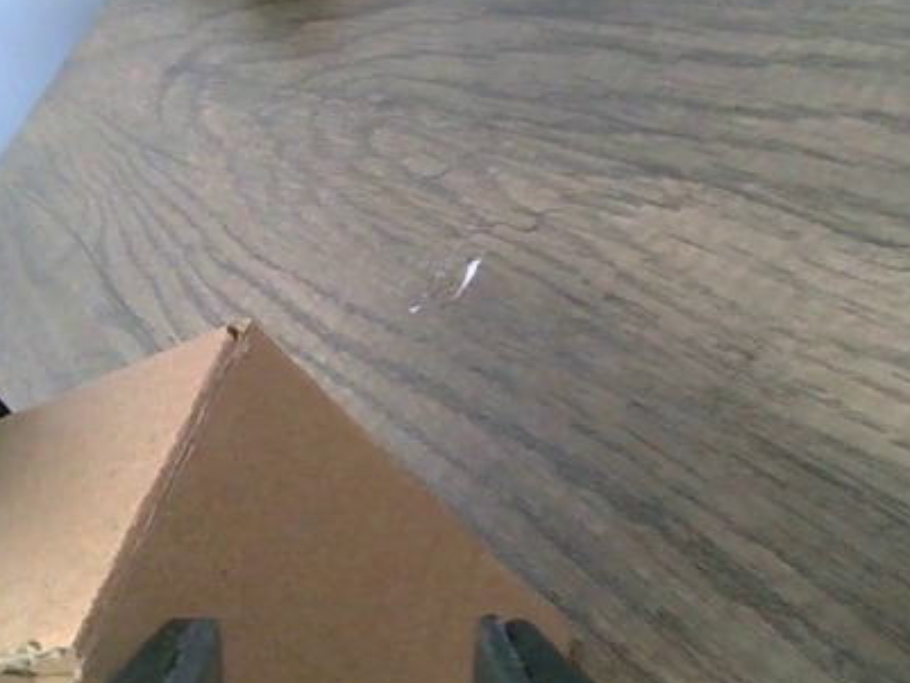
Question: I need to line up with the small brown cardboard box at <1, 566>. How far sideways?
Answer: 46 millimetres to the left or so.

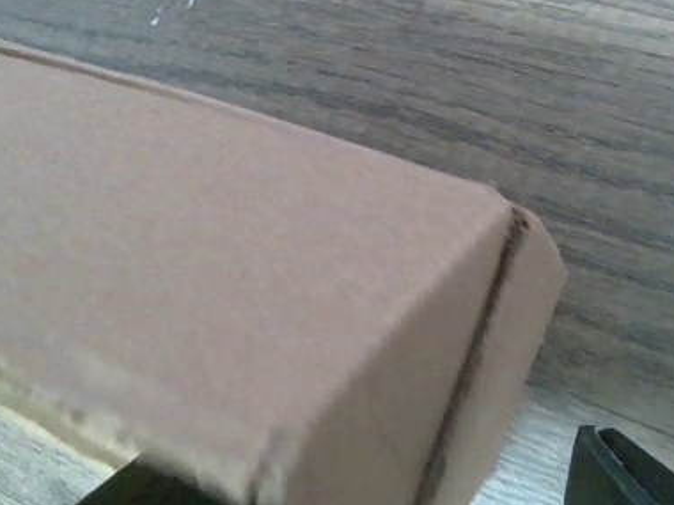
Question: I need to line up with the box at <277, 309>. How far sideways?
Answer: 13 millimetres to the left or so.

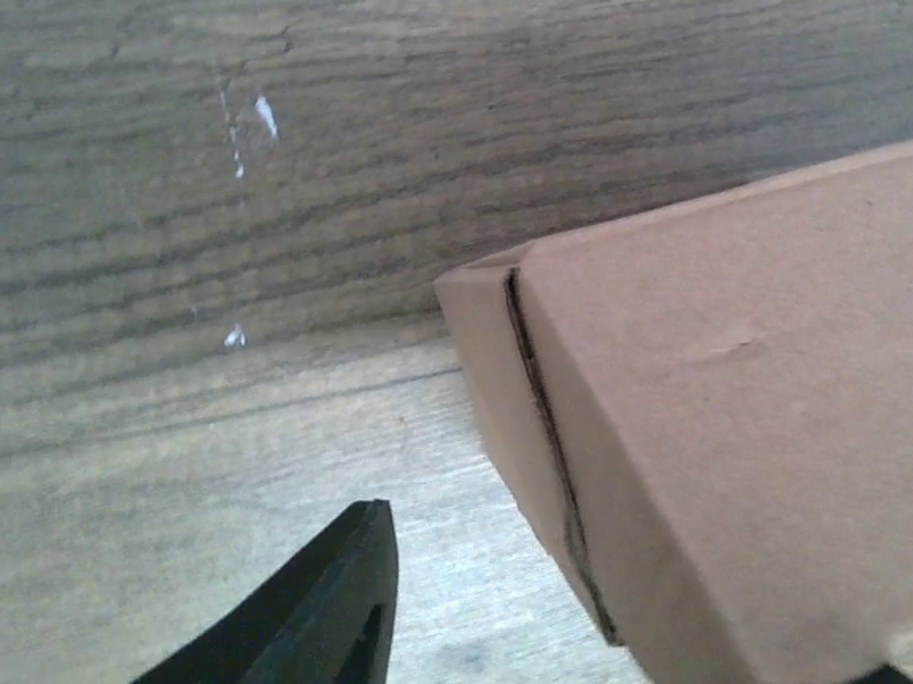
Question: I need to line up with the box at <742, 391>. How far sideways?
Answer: 26 millimetres to the right or so.

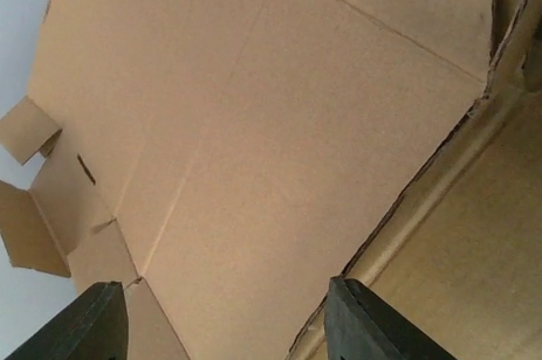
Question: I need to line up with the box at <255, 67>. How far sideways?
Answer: 11 millimetres to the right or so.

